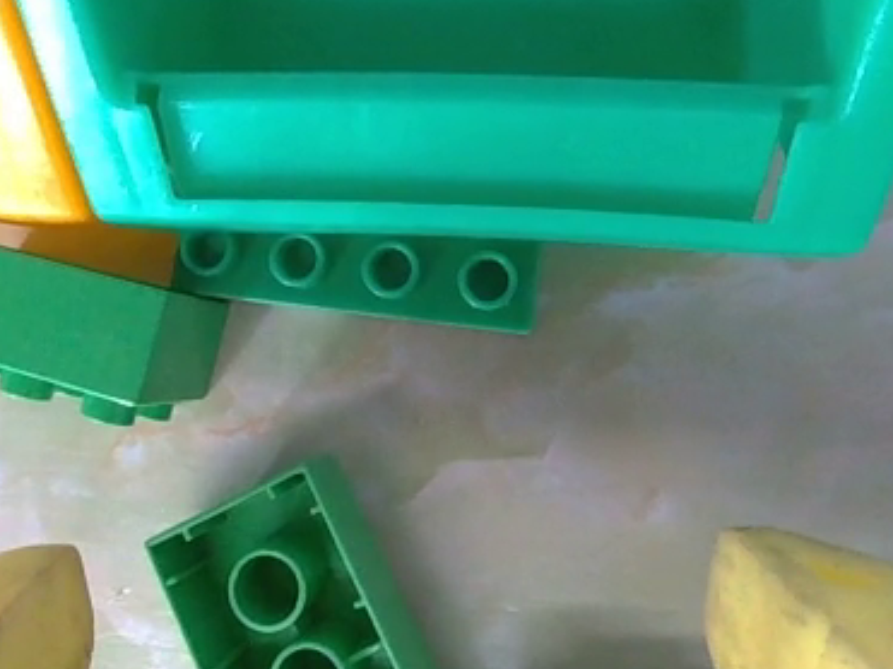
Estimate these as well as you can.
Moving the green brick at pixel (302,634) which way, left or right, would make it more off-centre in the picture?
left
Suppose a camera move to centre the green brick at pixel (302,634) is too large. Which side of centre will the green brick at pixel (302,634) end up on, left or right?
right
